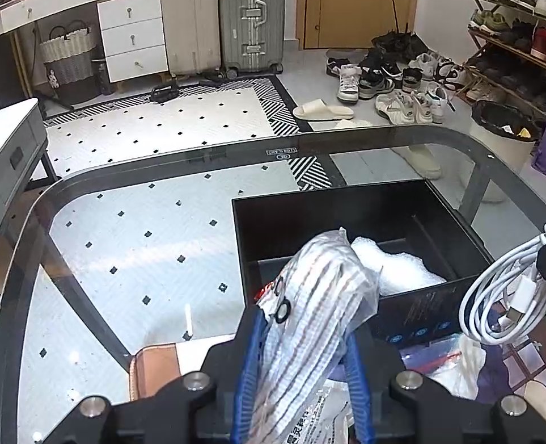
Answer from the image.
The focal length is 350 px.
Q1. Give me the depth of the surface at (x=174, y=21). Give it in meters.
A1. About 1.55 metres.

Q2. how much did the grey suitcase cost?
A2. Can't tell from a photo

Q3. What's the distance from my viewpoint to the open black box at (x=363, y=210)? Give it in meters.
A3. It's roughly 0.30 metres from the lens.

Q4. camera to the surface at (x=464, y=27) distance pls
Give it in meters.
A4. The camera is 1.75 metres from the surface at (x=464, y=27).

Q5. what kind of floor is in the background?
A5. White tile with small dark diamonds

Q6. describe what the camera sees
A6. A gripper with blue fingers is at a striped plastic package in front of an open black box on a glass table, with shoes and a suitcase on the tiled floor behind.

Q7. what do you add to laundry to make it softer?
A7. Fabric softener

